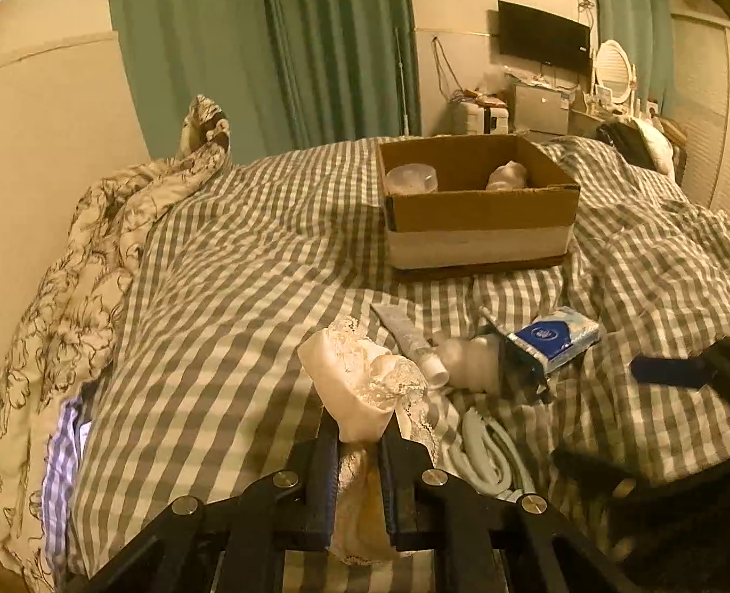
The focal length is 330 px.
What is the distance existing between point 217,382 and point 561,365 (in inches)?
10.61

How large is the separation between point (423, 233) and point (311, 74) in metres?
2.227

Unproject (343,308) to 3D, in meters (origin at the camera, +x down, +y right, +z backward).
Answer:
(0.010, -0.018, -0.270)

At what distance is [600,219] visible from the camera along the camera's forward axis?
37.3 cm

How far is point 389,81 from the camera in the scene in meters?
1.980

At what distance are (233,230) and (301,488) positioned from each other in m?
0.412

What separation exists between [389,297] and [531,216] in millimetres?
177

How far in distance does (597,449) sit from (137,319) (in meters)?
0.489

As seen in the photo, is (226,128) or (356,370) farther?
(226,128)

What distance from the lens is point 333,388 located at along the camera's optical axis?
0.333 feet

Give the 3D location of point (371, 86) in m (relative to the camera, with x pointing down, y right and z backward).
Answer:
(-1.501, 0.053, -1.991)

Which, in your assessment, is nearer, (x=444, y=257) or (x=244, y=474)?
(x=244, y=474)

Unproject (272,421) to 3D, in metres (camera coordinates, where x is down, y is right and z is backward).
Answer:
(0.059, -0.044, -0.143)

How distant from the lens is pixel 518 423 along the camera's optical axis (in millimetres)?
208

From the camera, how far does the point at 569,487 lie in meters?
0.159

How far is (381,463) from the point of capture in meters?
0.085

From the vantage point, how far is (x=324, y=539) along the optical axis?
5.8 cm

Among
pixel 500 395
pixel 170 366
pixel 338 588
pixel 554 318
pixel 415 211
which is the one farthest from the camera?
pixel 415 211

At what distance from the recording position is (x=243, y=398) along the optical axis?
0.151 m

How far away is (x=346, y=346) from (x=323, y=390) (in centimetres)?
1.9

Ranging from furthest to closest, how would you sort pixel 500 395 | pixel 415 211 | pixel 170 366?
pixel 415 211 > pixel 500 395 > pixel 170 366

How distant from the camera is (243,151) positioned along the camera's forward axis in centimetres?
136.2

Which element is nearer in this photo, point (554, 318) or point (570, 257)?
point (554, 318)
